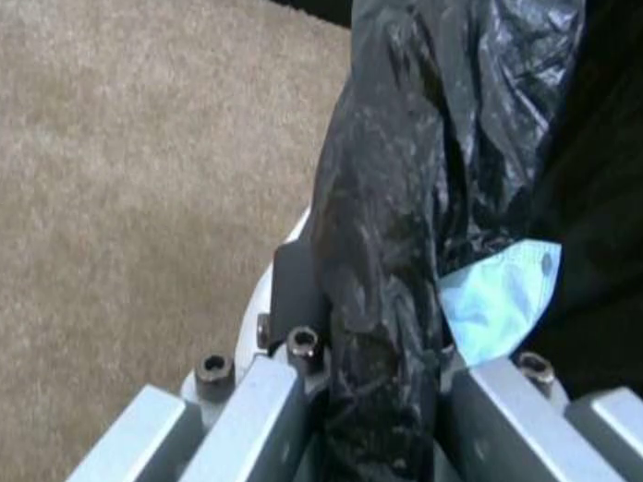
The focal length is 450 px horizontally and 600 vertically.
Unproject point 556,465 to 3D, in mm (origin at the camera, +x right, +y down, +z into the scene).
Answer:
(35, 25, 69)

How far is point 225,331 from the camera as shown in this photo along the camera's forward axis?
16.42 inches

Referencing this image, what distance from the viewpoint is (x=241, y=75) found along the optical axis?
0.56 m

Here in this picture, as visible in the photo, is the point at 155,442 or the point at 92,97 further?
the point at 92,97

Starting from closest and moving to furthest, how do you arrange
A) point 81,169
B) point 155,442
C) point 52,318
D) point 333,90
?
point 155,442 → point 52,318 → point 81,169 → point 333,90

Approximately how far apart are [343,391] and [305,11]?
0.63m

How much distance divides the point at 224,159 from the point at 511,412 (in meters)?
0.45

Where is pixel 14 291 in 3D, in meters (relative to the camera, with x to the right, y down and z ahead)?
(-0.259, 0.032, 0.365)

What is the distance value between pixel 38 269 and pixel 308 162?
11.62 inches

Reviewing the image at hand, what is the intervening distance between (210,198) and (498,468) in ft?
1.38

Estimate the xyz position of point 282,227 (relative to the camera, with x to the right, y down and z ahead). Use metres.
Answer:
(-0.043, -0.011, 0.488)

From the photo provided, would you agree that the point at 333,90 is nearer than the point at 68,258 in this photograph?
No

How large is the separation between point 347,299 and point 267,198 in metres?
0.41

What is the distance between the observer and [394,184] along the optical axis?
0.10 m

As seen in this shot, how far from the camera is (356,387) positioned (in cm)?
9.2

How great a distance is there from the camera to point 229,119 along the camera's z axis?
20.69 inches

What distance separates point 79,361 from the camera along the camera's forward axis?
362 mm

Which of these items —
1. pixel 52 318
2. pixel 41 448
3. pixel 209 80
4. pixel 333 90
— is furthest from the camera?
pixel 333 90

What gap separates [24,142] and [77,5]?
0.17 m

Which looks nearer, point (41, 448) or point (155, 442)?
point (155, 442)

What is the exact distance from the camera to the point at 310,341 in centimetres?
10.2

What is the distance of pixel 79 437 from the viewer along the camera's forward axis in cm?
34.0

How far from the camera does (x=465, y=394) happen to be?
0.09m
